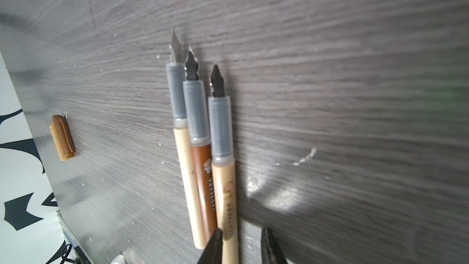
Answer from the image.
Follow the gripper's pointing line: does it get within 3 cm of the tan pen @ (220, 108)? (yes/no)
no

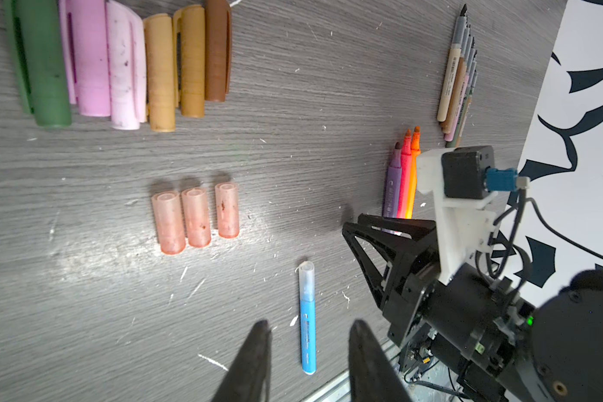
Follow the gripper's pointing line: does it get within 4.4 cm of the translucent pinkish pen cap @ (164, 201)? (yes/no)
no

